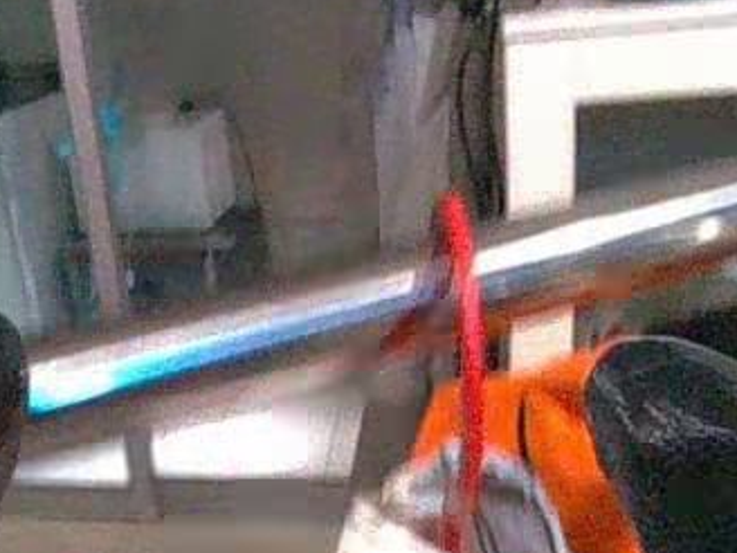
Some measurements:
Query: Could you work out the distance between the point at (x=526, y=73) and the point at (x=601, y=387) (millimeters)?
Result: 784 mm
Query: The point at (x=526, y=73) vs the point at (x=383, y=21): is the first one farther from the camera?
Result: no
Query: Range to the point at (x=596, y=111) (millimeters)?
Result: 873 mm
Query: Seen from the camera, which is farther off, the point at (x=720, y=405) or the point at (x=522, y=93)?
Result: the point at (x=522, y=93)
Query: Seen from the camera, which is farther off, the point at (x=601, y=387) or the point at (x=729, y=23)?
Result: the point at (x=729, y=23)
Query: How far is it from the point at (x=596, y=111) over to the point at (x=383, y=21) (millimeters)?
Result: 382 mm
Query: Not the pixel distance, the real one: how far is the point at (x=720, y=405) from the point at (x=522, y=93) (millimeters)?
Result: 802 mm
